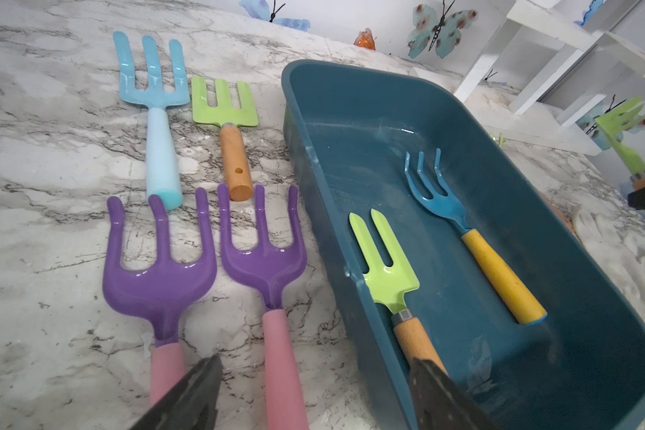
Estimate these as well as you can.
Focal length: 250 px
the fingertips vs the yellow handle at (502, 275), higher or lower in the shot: lower
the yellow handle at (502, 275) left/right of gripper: right
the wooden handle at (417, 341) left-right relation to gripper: right
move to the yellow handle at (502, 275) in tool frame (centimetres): right 18.9, then down 6.5, then forward 14.0
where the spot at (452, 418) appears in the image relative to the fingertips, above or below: below
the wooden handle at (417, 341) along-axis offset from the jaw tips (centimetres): 6.9
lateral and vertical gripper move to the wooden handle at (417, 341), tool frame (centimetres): right 7.8, then down 6.9
